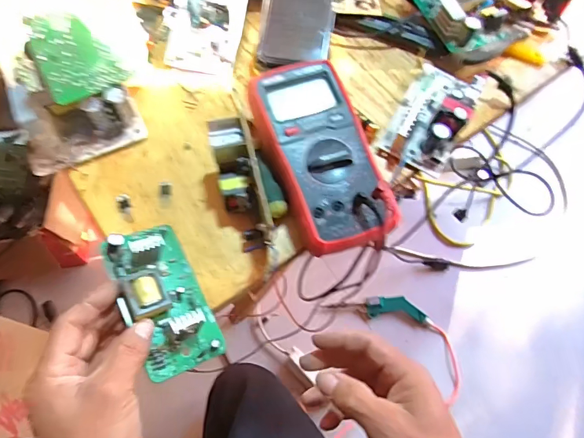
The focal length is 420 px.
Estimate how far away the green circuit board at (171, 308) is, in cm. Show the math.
Edges: (128, 233), (191, 369)
Real size ≈ 12.3 cm
Size in pixels = sqrt((191 - 128)^2 + (369 - 233)^2) = 150 px
Depth = focal length * real size / size in pixels = 420 * 12.3 / 150 = 34.4 cm
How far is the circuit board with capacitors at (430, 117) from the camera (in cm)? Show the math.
Edges: (455, 77), (401, 166)
Real size ≈ 10.7 cm
Size in pixels = sqrt((455 - 401)^2 + (166 - 77)^2) = 104 px
Depth = focal length * real size / size in pixels = 420 * 10.7 / 104 = 43.2 cm
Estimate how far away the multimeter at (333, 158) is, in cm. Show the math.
Edges: (280, 66), (360, 246)
Real size ≈ 17.8 cm
Size in pixels = sqrt((360 - 280)^2 + (246 - 66)^2) = 197 px
Depth = focal length * real size / size in pixels = 420 * 17.8 / 197 = 37.9 cm
